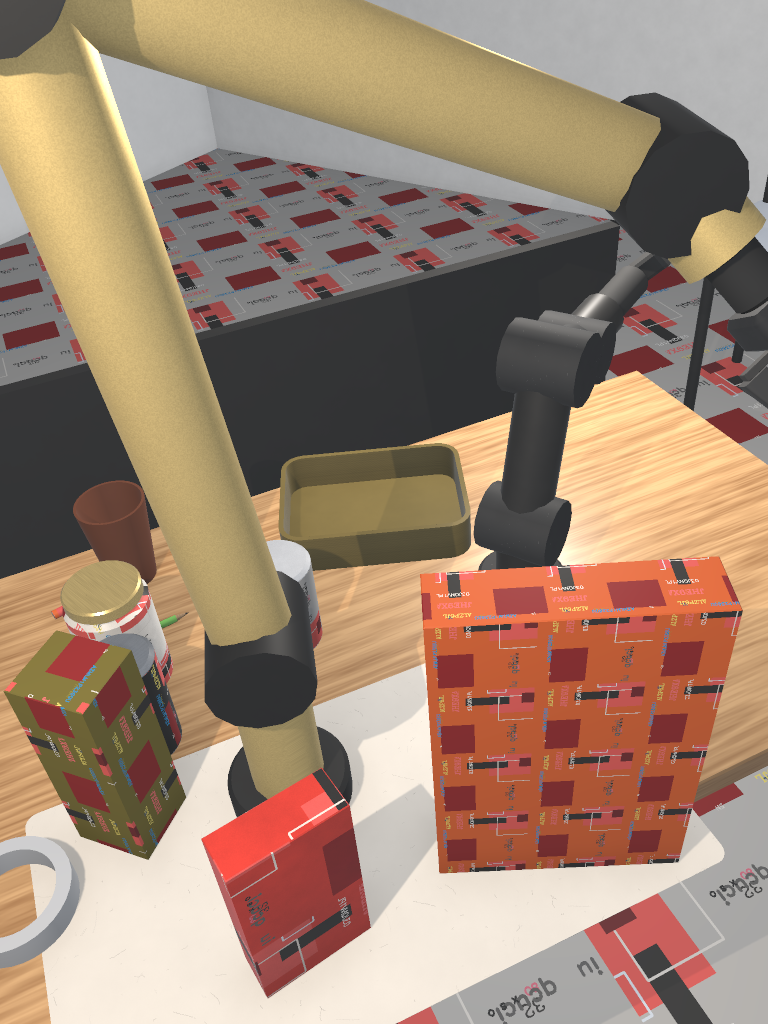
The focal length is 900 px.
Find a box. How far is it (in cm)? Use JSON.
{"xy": [572, 709], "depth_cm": 61.4}
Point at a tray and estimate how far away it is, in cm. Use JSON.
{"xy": [376, 504], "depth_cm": 112.8}
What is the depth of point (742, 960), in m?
1.31
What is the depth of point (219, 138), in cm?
435.9
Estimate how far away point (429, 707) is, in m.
0.61
